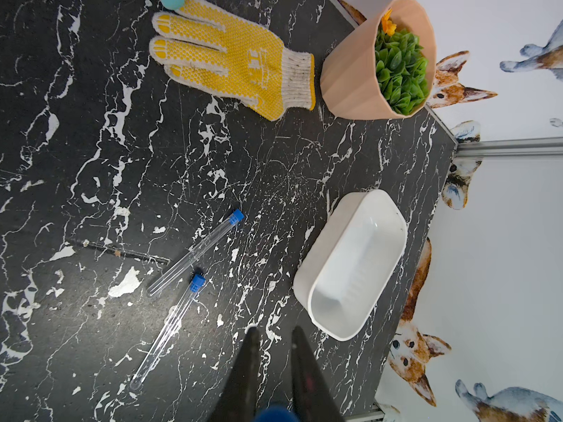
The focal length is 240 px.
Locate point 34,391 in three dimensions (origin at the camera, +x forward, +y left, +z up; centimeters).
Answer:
(26.5, 28.3, -19.4)

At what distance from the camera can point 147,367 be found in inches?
12.77

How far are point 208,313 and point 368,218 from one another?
0.353 meters

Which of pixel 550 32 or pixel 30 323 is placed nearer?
pixel 30 323

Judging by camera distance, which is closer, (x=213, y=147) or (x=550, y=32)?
(x=213, y=147)

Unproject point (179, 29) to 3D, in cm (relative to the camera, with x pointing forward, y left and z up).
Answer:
(26.9, 12.0, 19.9)

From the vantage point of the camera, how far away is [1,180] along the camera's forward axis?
0.739ft

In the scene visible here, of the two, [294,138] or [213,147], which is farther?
[294,138]

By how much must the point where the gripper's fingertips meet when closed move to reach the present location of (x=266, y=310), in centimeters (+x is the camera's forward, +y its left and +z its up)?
(31.5, 2.5, -11.2)

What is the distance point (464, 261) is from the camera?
63.9 centimetres

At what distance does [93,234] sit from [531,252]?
32.97 inches

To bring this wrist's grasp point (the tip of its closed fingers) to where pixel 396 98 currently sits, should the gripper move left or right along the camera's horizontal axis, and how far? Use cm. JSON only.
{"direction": "right", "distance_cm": 15.9}

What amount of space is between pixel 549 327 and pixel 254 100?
715mm

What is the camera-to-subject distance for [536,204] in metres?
0.565

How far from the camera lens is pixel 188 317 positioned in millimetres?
344

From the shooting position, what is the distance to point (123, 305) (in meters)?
0.298

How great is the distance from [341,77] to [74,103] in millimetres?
328

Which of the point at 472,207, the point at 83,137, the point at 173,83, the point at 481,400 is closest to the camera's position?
the point at 83,137

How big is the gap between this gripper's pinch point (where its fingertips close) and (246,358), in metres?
0.023

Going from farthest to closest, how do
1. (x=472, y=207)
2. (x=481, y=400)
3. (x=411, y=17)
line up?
(x=472, y=207) > (x=481, y=400) > (x=411, y=17)

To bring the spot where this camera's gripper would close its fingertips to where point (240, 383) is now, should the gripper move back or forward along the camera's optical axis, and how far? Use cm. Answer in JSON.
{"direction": "back", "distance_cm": 2.9}

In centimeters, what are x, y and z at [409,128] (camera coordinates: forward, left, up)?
(53.5, -28.8, 17.4)

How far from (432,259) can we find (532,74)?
0.448 metres

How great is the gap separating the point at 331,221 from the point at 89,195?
0.356 meters

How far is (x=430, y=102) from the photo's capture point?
581 mm

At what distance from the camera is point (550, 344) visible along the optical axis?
495 millimetres

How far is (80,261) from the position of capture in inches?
10.54
